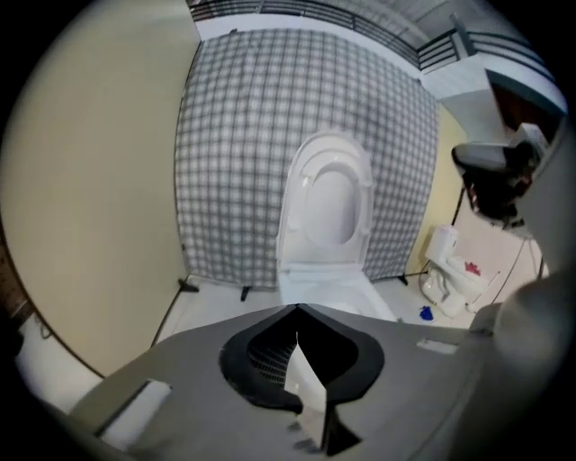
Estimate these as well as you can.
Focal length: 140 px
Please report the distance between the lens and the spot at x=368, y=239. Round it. Somewhere near 21 inches.
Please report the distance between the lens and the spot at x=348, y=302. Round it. Somewhere near 19 inches.
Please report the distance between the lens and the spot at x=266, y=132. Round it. Somewhere near 23 inches.
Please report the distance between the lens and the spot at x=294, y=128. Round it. Somewhere near 23 inches.
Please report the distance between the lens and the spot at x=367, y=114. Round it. Somewhere near 22 inches.
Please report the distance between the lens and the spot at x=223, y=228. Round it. Somewhere near 30 inches.
